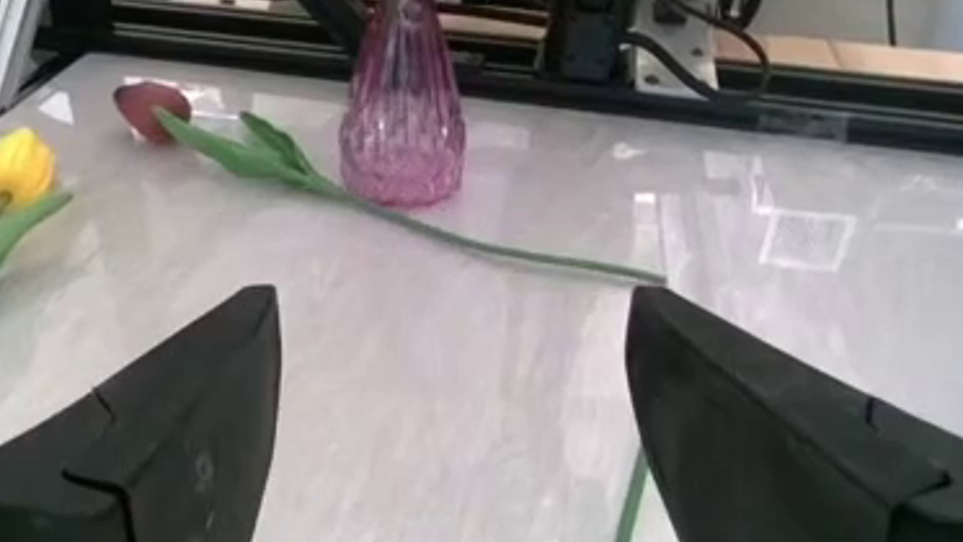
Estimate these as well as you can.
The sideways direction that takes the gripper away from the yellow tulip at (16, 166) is right.
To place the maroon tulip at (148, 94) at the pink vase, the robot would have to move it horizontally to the right in the image.
